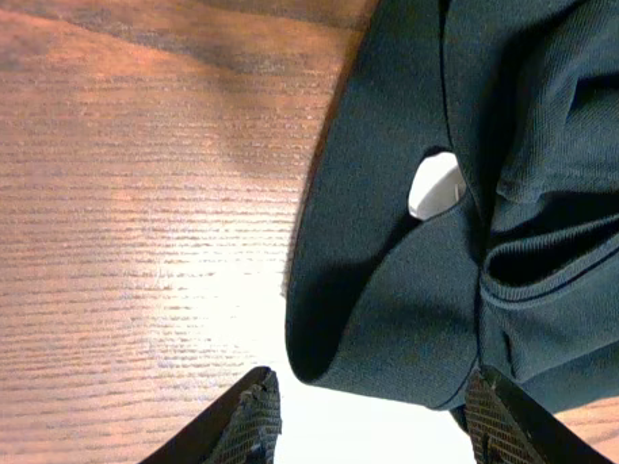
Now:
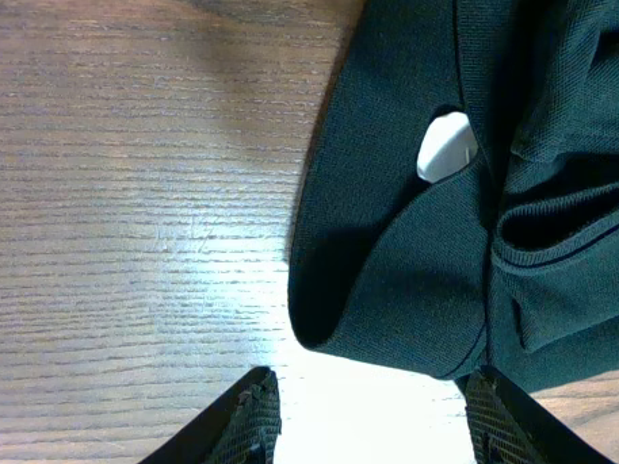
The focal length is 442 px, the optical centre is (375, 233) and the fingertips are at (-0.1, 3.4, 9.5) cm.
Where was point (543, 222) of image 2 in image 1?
[528, 259]
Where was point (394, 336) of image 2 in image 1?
[389, 369]
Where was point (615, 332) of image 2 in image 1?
[605, 360]
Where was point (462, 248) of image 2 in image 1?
[454, 281]
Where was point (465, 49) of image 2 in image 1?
[452, 94]
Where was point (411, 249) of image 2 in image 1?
[404, 284]
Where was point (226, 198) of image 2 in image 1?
[225, 236]
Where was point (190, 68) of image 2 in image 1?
[191, 115]
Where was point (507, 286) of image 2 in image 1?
[497, 318]
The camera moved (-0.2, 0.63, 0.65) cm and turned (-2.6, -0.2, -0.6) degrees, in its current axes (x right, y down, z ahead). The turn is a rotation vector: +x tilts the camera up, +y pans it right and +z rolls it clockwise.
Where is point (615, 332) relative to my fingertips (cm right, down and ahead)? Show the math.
Match in image 1: (605, 360)
Lens distortion: small
Corrected for the turn = (605, 360) rotated by (2.6, 0.2, 0.6) degrees = (603, 341)
Shift in x = 603 - 615 = -12 px
Pixels from centre = 603 - 375 = 228 px
Depth = (focal length · move right - pixels from centre · move ahead) / shift = (442 · (-0.2) - 228 · 0.65) / (-12) = (-88.4 - 148.2) / (-12) = -236.6 / (-12) = 19.7 cm
Right of the camera = (x - centre x) · depth / focal length = (615 - 375) · 19.7 / 442 = 10.7 cm
Down from the camera = (y - centre y) · depth / focal length = (332 - 233) · 19.7 / 442 = 4.4 cm
From the fingertips = (right, down, depth) - fingertips = (10.7, 4.4, 19.7) - (-0.1, 3.4, 9.5) = (10.8, 1.0, 10.2) cm
If I closed now, would that point be between the fingertips? no
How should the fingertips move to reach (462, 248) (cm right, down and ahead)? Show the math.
Match in image 1: (454, 281)
Lens distortion: small
Corrected for the turn = (454, 281) rotated by (2.6, 0.2, 0.6) degrees = (455, 262)
Shift in y = 262 - 248 = 14 px
Pixels from centre = 262 - 233 = 29 px
Depth = (focal length · move down - pixels from centre · move ahead) / shift = (442 · 0.63 - 29 · 0.65) / 14 = (278.46 - 18.85) / 14 = 259.61 / 14 = 18.5 cm
Right of the camera = (x - centre x) · depth / focal length = (462 - 375) · 18.5 / 442 = 3.6 cm
Down from the camera = (y - centre y) · depth / focal length = (248 - 233) · 18.5 / 442 = 0.6 cm
From the fingertips = (right, down, depth) - fingertips = (3.6, 0.6, 18.5) - (-0.1, 3.4, 9.5) = (3.7, -2.8, 9.0) cm
If I closed now, would that point be between the fingertips? no
